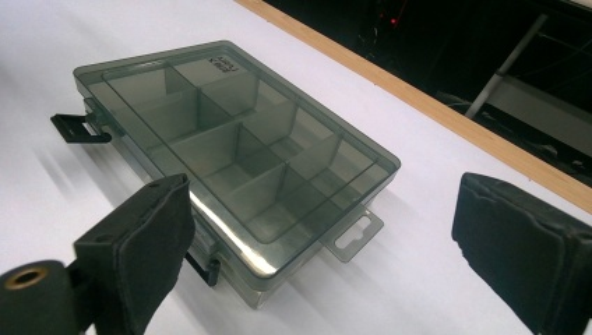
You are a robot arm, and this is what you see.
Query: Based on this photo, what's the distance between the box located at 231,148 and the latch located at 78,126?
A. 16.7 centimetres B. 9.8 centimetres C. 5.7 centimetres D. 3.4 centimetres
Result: B. 9.8 centimetres
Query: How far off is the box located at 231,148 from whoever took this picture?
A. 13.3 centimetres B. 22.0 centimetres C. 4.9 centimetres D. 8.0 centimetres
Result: B. 22.0 centimetres
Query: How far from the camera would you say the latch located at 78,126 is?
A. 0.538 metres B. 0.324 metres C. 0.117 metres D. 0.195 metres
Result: D. 0.195 metres
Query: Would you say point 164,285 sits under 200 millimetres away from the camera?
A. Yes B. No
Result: A. Yes
